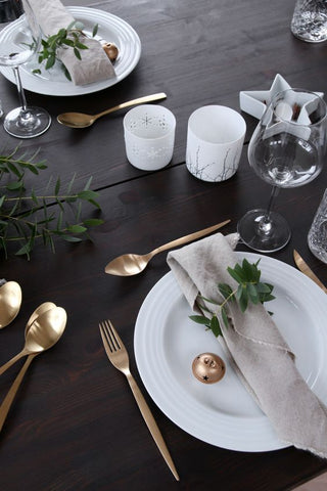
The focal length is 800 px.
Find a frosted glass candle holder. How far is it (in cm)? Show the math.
Location: (149, 136)
Edge pixels: (149, 104), (149, 170)
Span in pixels = 170 − 104 = 66 px
True span ≈ 9.1 cm
Depth = focal length × true span ÷ span in pixels = 800 × 9.1 ÷ 66 = 110.3 cm
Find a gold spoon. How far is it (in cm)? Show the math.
Location: (143, 260)
Edge pixels: (106, 272), (229, 221)
Span in pixels = √((229 − 106)² + (272 − 221)²) = 133 px
True span ≈ 16.7 cm
Depth = focal length × true span ÷ span in pixels = 800 × 16.7 ÷ 133 = 100.5 cm
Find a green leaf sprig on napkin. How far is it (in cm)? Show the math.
Location: (236, 295)
Edge pixels: (199, 323), (260, 274)
Span in pixels = √((260 − 199)² + (323 − 274)²) = 78 px
True span ≈ 8.9 cm
Depth = focal length × true span ÷ span in pixels = 800 × 8.9 ÷ 78 = 91.3 cm
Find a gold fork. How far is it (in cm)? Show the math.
Location: (124, 367)
Edge pixels: (101, 322), (177, 480)
Span in pixels = √((177 − 101)² + (480 − 322)²) = 175 px
True span ≈ 20.4 cm
Depth = focal length × true span ÷ span in pixels = 800 × 20.4 ÷ 175 = 93.3 cm
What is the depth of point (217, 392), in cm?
91.4
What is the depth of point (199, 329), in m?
0.961
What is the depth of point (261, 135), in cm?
96.7
